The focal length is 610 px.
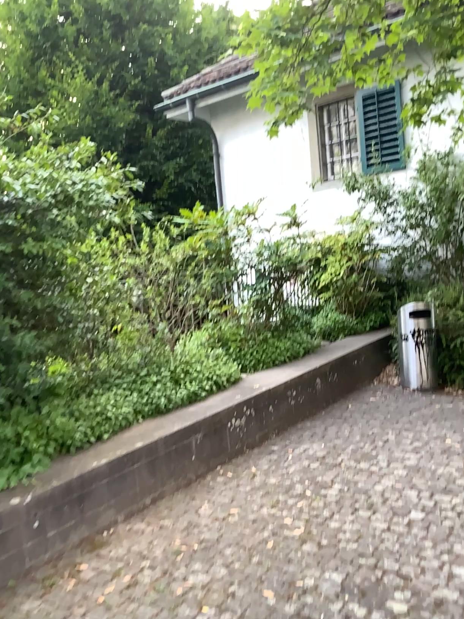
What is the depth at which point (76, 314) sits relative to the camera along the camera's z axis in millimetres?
3683

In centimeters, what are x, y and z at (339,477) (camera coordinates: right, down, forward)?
(71, 110, 399)

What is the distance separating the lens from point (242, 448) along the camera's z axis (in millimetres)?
4688

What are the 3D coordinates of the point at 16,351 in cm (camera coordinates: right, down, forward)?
(-115, 22, 323)

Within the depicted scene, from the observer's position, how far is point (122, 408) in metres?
4.14

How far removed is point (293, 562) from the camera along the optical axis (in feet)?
9.53

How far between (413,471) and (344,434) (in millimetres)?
909

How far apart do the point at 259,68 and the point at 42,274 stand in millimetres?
1867

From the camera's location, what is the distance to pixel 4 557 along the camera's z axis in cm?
285

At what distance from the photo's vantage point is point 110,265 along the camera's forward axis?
4.14 m

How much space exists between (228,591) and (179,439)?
1466mm

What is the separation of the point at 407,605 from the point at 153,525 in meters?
1.49

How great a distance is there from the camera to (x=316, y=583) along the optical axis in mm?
2705

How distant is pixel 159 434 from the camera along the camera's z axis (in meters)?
3.95

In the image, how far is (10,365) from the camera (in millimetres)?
3241

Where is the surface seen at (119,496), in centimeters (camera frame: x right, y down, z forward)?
(-66, 110, 353)

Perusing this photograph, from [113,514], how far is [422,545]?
5.58 feet

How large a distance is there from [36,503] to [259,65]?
9.51ft
